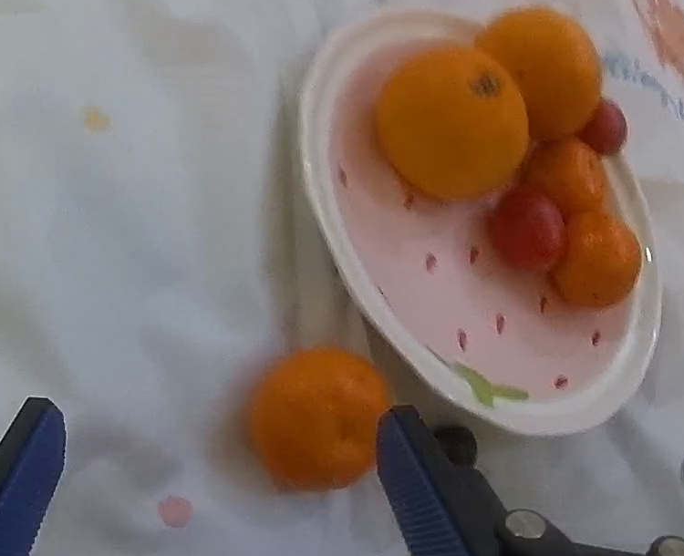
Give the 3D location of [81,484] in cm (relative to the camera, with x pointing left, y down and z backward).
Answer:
(7.0, 5.9, -13.8)

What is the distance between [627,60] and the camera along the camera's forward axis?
307 mm

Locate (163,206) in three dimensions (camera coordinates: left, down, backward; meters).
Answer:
(0.056, -0.023, -0.172)

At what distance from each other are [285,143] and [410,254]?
0.066 metres

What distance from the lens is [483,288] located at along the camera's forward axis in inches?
9.23

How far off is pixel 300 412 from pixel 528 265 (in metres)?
0.124

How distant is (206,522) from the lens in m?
0.155

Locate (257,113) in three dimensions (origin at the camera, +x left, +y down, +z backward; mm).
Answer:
(29, -60, -196)

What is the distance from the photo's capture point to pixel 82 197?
15.6 centimetres

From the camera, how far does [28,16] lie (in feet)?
0.525

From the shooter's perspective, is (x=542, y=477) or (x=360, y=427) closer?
(x=360, y=427)

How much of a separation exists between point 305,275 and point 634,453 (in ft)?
0.593

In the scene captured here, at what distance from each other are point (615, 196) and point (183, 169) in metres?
0.219

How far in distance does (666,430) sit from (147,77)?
11.12 inches

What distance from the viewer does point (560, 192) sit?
0.243 m

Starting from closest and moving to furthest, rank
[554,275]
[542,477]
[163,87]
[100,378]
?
[100,378] < [163,87] < [542,477] < [554,275]

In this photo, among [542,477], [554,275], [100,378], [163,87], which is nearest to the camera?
[100,378]

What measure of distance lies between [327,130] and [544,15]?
0.118 meters

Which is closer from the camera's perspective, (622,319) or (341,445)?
(341,445)

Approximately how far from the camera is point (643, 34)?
0.337m

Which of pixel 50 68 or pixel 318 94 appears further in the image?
pixel 318 94

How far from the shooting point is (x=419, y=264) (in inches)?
8.78

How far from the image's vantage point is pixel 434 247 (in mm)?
230
